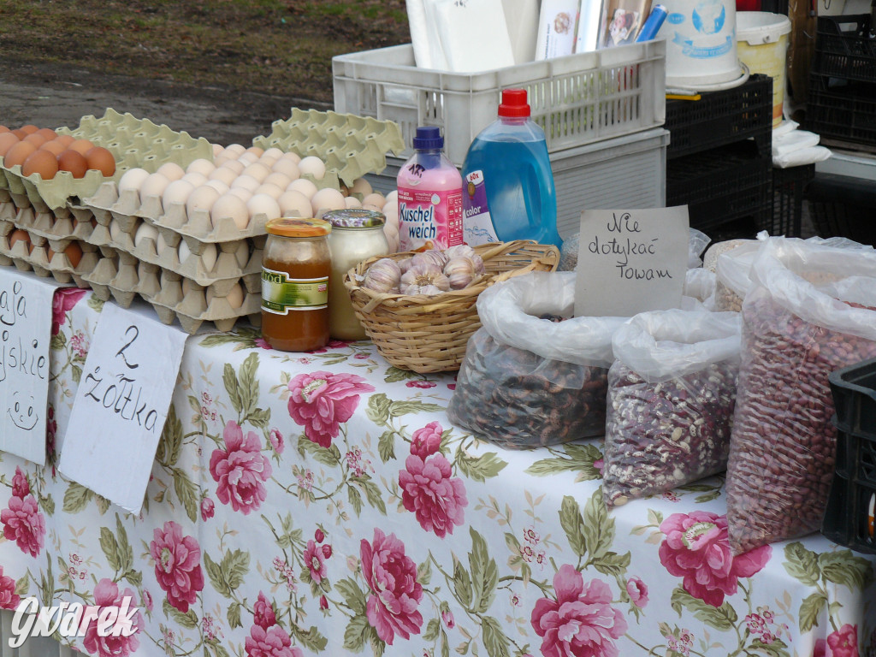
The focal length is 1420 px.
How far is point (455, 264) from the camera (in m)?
1.771
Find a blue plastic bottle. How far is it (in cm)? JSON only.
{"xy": [510, 179], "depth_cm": 191.0}
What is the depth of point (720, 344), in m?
1.514
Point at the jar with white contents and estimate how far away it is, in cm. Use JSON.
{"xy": [345, 256], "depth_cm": 188.0}
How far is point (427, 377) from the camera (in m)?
1.812
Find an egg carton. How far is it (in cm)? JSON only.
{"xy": [336, 141], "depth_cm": 221.8}
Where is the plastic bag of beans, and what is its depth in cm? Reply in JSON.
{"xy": [668, 401], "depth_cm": 150.1}
